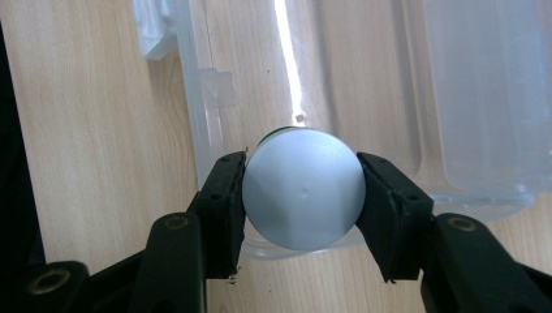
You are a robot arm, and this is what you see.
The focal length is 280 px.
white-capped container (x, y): (302, 201)
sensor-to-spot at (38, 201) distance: 22.9 centimetres
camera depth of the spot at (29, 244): 30.7 centimetres
